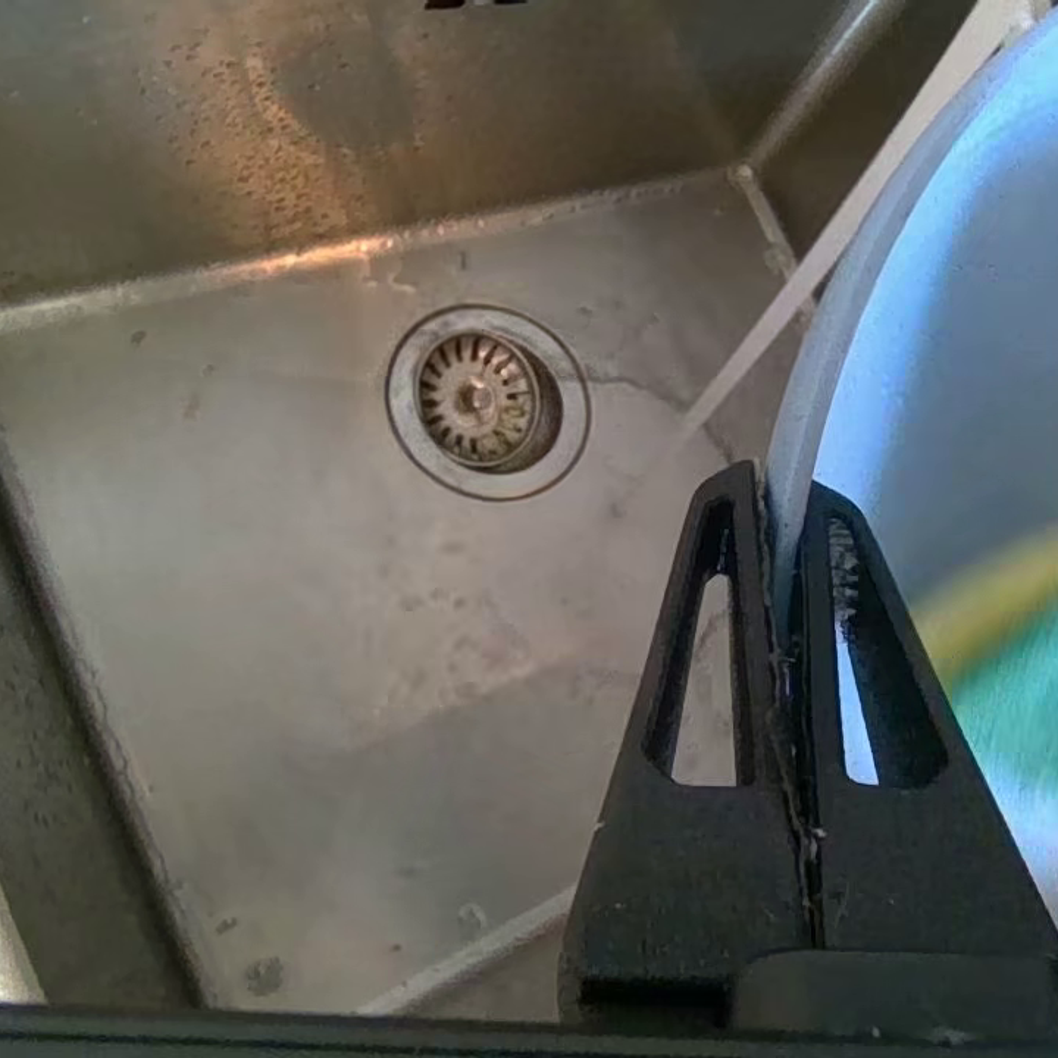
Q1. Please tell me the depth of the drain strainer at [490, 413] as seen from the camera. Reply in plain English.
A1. The camera is separated from the drain strainer at [490, 413] by 21.3 in.

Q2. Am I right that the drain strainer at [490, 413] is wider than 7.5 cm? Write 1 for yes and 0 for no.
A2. 1

